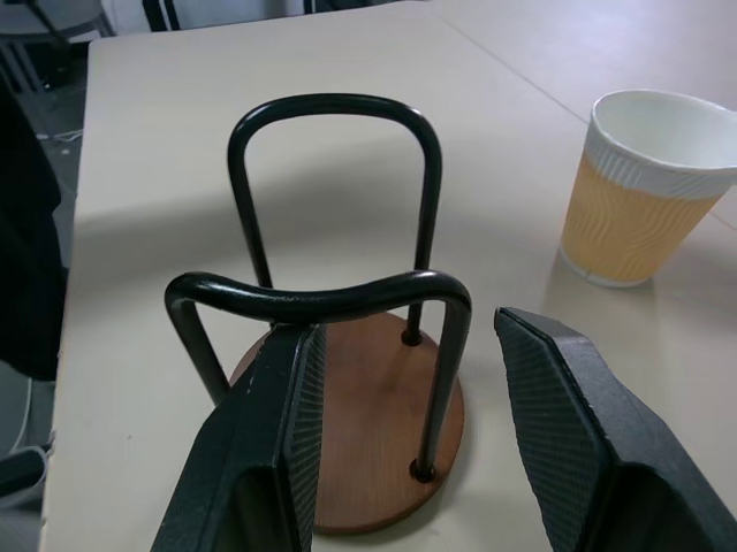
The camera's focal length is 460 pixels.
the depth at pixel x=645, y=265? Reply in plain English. From the lens, pixel x=645, y=265 is about 9.8 inches away.
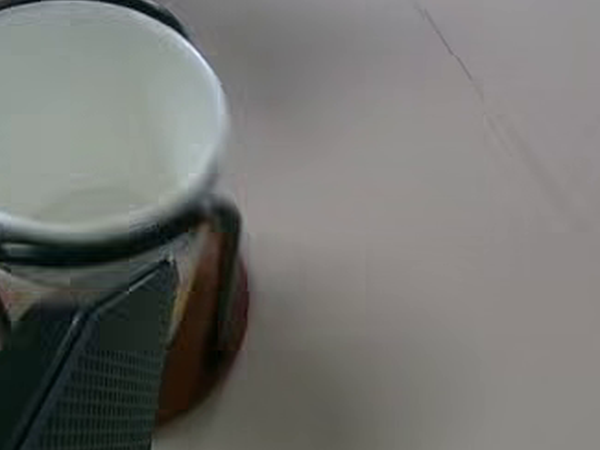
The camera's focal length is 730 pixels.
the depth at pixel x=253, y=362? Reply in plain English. From the lens, pixel x=253, y=362 is about 11.8 inches away.
